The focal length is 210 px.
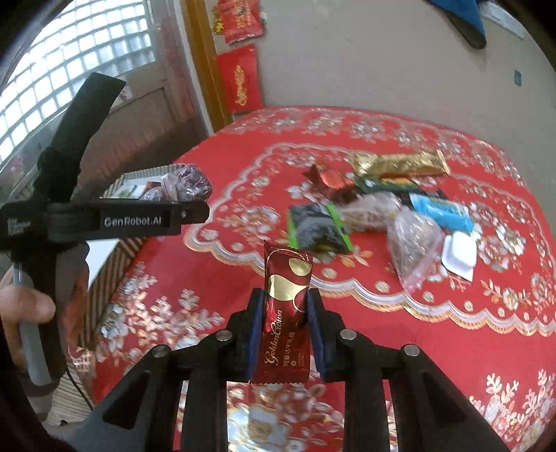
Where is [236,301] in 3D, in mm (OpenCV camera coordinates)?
(-43, 57, 187)

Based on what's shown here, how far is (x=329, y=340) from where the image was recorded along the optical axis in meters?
0.08

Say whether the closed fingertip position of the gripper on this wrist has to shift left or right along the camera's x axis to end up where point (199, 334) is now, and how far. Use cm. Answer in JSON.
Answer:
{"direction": "left", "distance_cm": 7.5}

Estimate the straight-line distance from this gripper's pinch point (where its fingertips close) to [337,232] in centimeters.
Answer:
9.9

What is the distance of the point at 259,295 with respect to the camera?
10.6 cm

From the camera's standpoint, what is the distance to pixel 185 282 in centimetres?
20.7

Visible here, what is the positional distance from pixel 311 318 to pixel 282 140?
1.287ft

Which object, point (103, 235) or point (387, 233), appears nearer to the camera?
point (103, 235)

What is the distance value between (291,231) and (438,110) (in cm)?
60.7

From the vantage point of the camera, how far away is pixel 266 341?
0.10 meters

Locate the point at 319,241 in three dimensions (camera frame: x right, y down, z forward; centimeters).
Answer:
(3.3, 0.2, 19.2)

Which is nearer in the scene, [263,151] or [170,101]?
[263,151]

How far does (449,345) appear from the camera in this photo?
0.405 ft

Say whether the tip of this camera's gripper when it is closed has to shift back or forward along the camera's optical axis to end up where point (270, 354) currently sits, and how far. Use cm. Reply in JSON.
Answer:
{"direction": "back", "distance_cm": 3.5}

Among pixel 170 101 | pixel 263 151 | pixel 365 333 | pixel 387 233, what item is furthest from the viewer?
pixel 170 101

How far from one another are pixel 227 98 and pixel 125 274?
2.436ft

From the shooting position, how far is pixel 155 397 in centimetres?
4.1

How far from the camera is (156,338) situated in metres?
0.17

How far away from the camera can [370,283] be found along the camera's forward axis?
179 mm

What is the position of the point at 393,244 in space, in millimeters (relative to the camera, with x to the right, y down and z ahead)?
(101, 5, 178)

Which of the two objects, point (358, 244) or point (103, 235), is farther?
point (358, 244)

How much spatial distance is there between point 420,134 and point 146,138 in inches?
30.32

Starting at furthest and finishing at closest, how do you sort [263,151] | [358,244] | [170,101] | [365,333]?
[170,101] > [263,151] > [358,244] > [365,333]

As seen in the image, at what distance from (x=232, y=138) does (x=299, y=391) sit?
0.50 meters

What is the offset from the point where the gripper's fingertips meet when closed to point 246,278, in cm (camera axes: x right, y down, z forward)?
(-3.6, 0.1, 7.3)

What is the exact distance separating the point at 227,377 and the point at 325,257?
0.16m

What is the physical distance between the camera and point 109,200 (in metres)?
0.08
